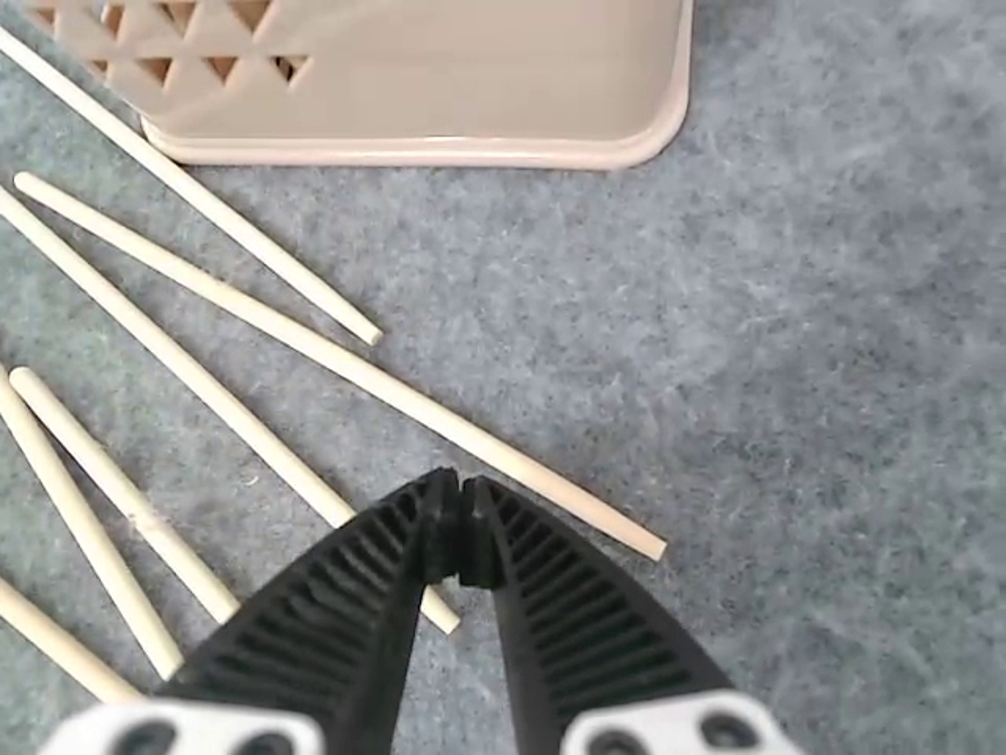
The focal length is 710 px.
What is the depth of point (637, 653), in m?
0.09
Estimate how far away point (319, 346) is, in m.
0.17
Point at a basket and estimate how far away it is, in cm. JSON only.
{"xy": [425, 95], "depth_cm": 15.6}
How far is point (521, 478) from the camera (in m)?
0.15
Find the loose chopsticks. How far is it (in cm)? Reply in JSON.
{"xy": [346, 368], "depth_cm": 16.5}
